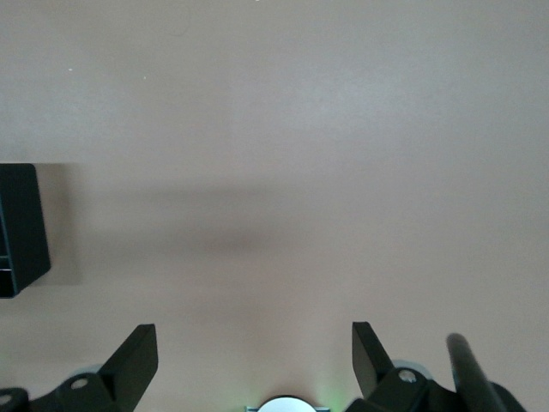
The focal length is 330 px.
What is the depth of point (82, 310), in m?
0.71
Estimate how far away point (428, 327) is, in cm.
67.7
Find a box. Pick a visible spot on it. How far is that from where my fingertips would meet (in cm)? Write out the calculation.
Where the fingertips would meet: at (254, 328), depth ≈ 16.4 cm
Box: at (20, 227), depth ≈ 59.5 cm
Ahead = object depth - fingertip depth = 59.5 - 16.4 = 43.1 cm
Right of the fingertips ≈ -45.3 cm
Down from the fingertips ≈ -2.4 cm
Total distance = √(ahead² + right² + down²) = √(43.1² + (-45.3)² + (-2.4)²) = 62.6 cm
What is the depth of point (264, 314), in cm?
68.9
